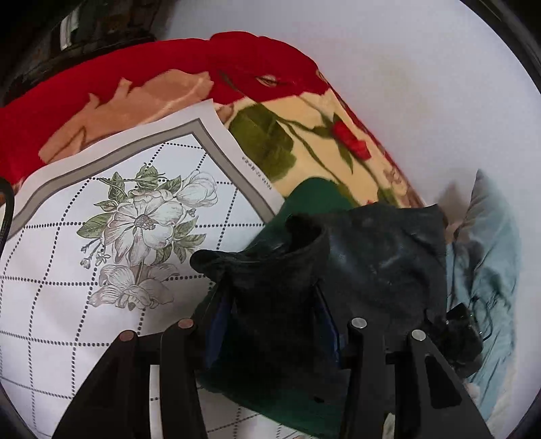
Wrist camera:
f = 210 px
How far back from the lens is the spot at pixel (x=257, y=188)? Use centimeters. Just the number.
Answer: 27.6
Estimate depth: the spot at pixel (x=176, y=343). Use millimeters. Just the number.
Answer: 62
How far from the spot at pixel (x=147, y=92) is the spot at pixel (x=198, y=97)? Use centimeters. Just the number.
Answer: 8.6
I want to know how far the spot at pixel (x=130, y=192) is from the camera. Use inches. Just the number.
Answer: 7.0
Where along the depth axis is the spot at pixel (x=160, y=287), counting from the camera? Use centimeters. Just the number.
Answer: 16.4
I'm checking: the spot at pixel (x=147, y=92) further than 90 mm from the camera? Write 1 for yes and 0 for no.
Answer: 1
